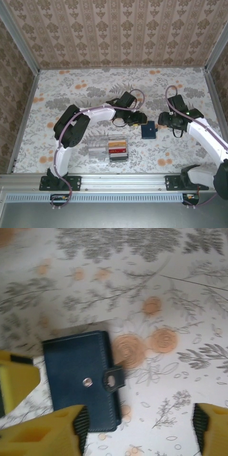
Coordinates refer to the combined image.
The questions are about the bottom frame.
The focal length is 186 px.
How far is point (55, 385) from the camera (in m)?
0.205
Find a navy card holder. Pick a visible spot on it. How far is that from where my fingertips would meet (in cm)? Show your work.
Where the fingertips would meet: pixel (141, 412), depth ~ 9.3 cm
Navy card holder: pixel (80, 375), depth ~ 19.7 cm
Forward = object depth - fingertip depth = 19.7 - 9.3 = 10.4 cm
Right of the fingertips ~ -6.3 cm
Down from the fingertips ~ 0.0 cm
Total distance = sqrt(forward**2 + right**2 + down**2) = sqrt(10.4**2 + (-6.3)**2 + 0.0**2) = 12.2 cm
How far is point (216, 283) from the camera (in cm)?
19.0
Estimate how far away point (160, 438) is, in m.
0.202
